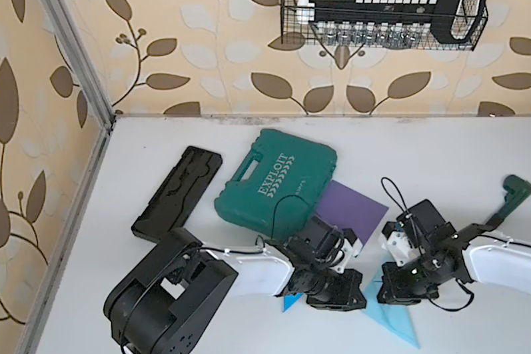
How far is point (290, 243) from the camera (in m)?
0.784
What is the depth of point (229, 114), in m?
1.264
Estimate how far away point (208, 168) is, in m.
1.101
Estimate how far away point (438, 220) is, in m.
0.763
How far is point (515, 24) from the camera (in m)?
1.064
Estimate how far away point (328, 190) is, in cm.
109.0
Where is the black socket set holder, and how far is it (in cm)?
(450, 9), 85.6 cm
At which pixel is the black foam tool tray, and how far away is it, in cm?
(168, 211), 103.6 cm
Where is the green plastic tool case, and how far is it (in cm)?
(278, 187), 103.6 cm
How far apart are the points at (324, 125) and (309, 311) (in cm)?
51.2
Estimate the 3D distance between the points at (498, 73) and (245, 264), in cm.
84.4
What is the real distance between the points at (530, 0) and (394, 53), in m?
0.298
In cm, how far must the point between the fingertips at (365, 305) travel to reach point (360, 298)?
2.5
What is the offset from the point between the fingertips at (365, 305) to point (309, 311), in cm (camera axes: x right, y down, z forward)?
-10.4, 0.1, -3.5
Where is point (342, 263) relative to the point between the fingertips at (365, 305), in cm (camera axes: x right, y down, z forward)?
-4.7, -8.8, -5.0
